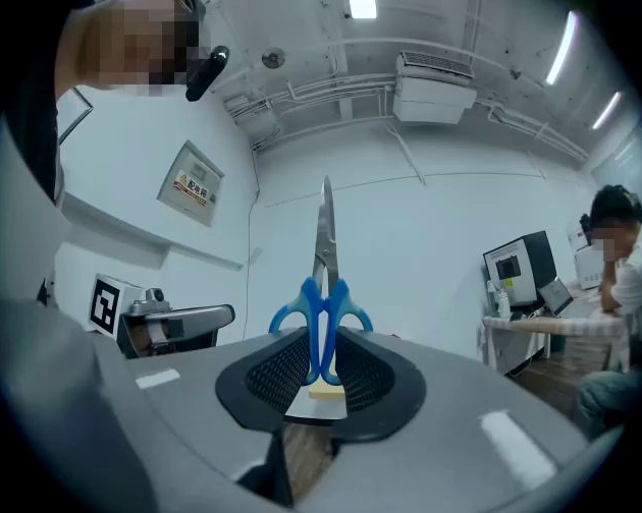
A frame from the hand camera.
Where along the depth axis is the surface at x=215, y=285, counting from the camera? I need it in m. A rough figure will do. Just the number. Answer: 1.05
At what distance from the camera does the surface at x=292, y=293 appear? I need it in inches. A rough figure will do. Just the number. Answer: 50
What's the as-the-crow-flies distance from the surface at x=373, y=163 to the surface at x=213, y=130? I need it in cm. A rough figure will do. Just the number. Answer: 168
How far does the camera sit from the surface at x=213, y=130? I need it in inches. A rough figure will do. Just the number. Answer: 41
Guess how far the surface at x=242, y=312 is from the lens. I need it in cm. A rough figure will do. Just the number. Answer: 126
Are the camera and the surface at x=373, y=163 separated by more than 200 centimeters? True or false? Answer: false
